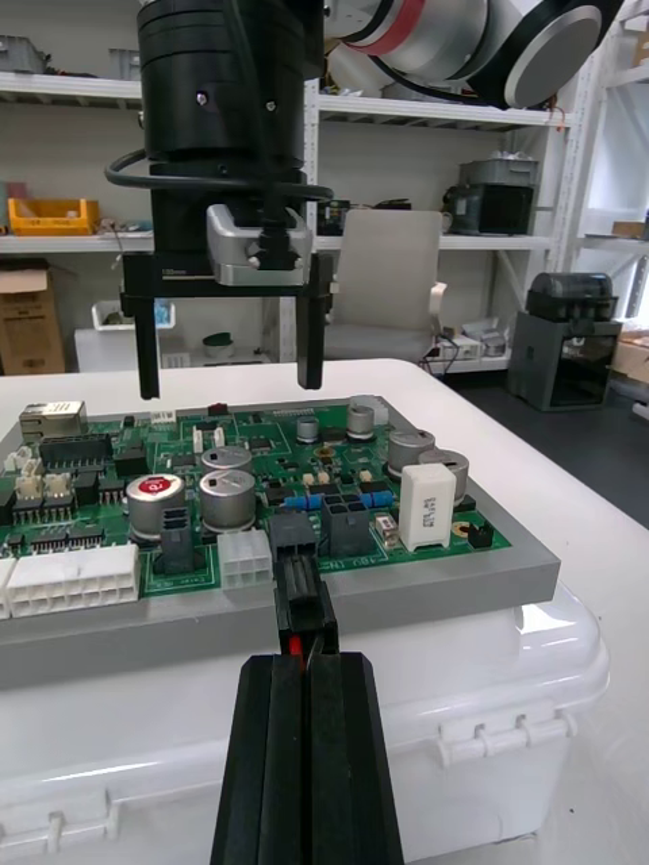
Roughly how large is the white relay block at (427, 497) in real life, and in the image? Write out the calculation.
Physical size ~ 2.5 cm
Edge pixels: (425, 544), (429, 463)
Size in pixels = sqrt((429 - 425)**2 + (544 - 463)**2) = 81 px
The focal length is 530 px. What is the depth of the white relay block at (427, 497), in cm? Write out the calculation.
Depth = focal length * physical size / size in pixels = 530 * 2.5 / 81 = 16.4 cm
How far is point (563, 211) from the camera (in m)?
2.842
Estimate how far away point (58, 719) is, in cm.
14.2
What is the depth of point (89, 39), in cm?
238.7
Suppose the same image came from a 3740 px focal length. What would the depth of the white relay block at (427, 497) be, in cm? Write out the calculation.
Depth = focal length * physical size / size in pixels = 3740 * 2.5 / 81 = 115.4 cm
